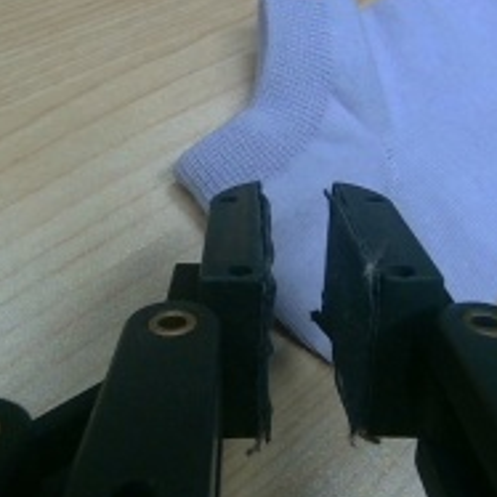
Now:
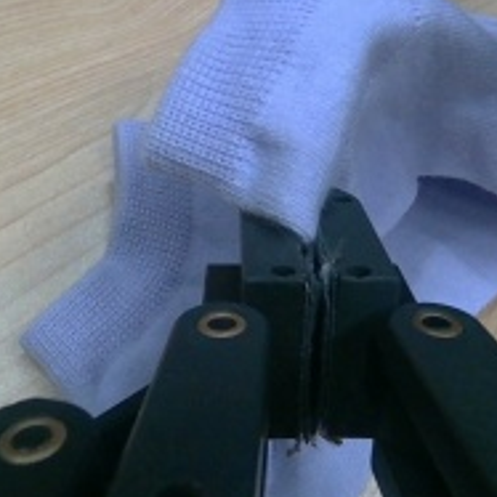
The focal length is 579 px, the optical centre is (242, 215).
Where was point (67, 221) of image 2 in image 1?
[203, 96]
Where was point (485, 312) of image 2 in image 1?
out of view
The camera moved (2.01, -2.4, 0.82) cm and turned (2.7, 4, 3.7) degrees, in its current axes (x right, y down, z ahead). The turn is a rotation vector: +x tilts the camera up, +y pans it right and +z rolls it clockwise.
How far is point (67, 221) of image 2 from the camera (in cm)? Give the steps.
Same point in image 1: (203, 96)
Lens distortion: small
Corrected for the turn = (203, 96) rotated by (-2.7, -4, -3.7) degrees = (156, 127)
Disparity in y = 127 − 221 = -94 px
Pixels from centre = 127 − 215 = -88 px
Depth = (focal length × move down − pixels from centre × move ahead) / disparity = (579 × (-2.4) − (-88) × 0.82) / (-94) = (-1389.6 − (-72.16)) / (-94) = -1317.44 / (-94) = 14.0 cm
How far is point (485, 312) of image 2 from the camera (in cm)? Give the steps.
Same point in image 1: out of view, so can't triangulate
Depth ≈ 14.6 cm
